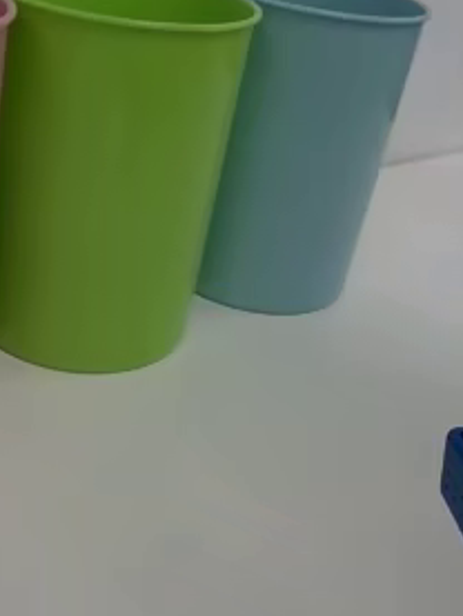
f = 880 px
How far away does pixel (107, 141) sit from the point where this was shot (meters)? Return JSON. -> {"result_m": 0.46}
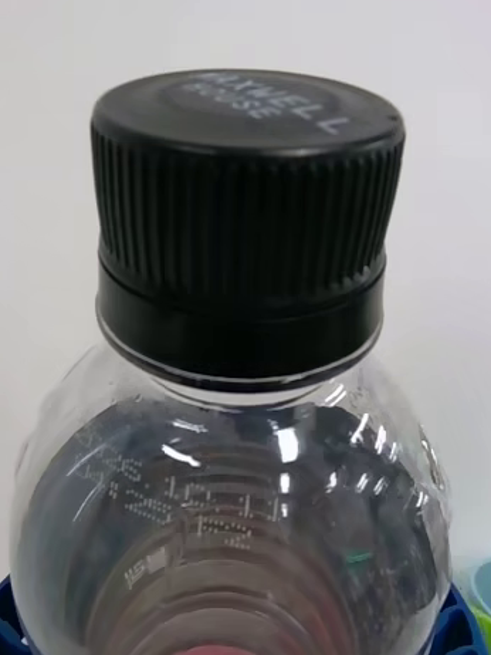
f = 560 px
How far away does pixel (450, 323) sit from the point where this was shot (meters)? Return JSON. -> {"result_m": 0.44}
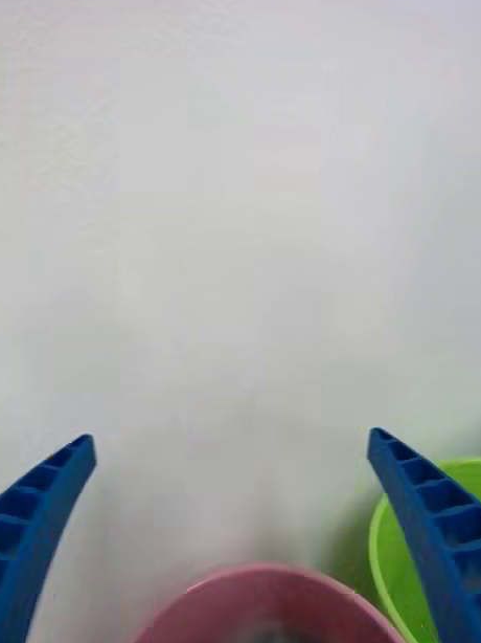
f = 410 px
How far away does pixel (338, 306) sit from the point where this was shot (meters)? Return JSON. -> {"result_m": 0.24}
